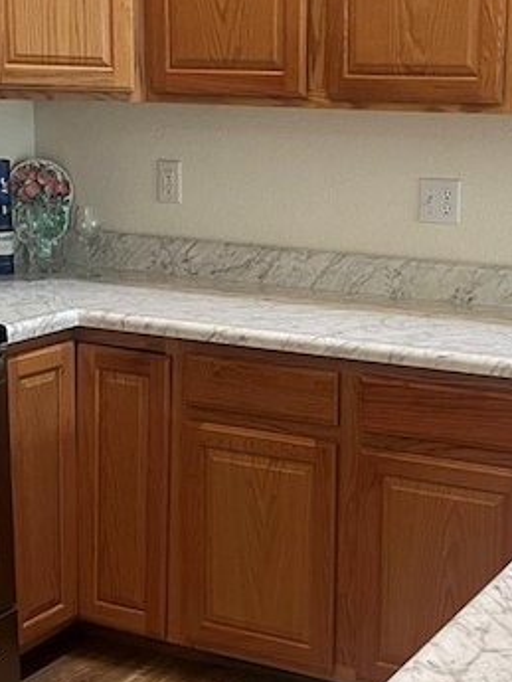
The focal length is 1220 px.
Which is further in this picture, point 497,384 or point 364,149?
point 364,149

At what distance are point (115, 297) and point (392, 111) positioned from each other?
2.75 feet

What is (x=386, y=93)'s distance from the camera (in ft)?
9.02

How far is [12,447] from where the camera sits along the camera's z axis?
2.81 metres

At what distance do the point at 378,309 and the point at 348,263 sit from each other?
244 mm

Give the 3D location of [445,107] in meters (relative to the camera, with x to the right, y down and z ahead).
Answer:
(0.42, -0.52, 2.70)

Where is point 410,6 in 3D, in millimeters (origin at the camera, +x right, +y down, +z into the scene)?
(341, -738, 2672)

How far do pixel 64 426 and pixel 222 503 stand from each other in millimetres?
421

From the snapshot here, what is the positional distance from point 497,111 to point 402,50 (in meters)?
0.25

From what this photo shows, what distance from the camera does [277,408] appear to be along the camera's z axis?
8.96 feet

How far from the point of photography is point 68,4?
3009mm

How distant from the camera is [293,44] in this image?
2.83 meters

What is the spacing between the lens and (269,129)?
3289mm

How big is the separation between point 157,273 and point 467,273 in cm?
93

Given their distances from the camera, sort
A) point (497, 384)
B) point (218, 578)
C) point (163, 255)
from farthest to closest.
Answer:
point (163, 255), point (218, 578), point (497, 384)

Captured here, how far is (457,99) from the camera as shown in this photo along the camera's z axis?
267 cm

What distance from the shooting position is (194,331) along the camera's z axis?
2783 millimetres

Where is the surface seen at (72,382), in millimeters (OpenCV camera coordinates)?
(-431, 97, 2953)

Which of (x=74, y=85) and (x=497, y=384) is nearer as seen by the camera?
(x=497, y=384)

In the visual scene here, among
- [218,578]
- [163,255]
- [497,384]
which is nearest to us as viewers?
[497,384]

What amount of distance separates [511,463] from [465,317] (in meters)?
0.50

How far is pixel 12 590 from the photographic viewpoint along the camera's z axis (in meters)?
2.77
